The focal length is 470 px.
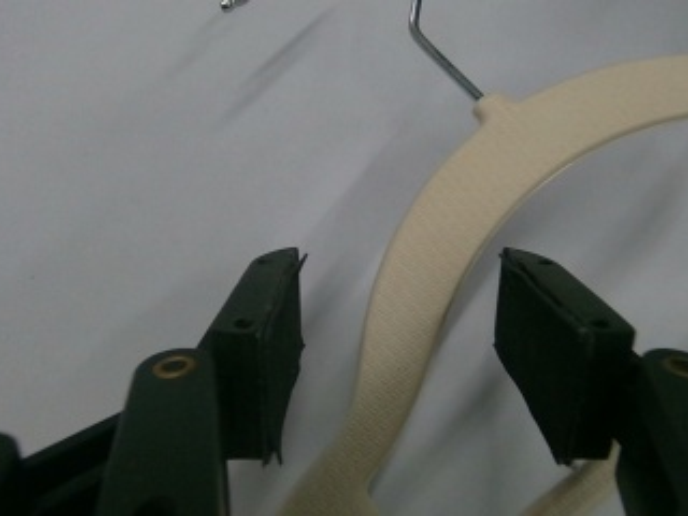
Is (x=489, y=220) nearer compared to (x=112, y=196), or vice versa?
(x=489, y=220)

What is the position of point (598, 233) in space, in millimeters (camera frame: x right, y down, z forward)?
(74, -7, 134)

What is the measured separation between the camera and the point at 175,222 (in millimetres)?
130

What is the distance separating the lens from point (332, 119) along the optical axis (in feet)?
0.478

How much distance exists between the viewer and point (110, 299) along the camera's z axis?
0.121 meters

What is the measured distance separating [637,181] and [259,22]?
13.4 cm

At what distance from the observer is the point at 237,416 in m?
0.072

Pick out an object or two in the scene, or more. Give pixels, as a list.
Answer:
- wire hook (439, 52)

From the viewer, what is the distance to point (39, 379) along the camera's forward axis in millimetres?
113

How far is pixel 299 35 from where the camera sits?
0.158m

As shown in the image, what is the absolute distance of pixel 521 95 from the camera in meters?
0.153

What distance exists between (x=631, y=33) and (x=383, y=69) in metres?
0.094

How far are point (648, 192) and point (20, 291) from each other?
0.180 metres

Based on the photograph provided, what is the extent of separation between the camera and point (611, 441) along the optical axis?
7.1cm

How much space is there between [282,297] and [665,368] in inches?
2.34

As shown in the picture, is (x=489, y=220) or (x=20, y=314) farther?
(x=20, y=314)

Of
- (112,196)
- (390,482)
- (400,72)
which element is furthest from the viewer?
(400,72)

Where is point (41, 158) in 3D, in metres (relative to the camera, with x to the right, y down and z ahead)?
(-0.088, -0.029, 0.136)
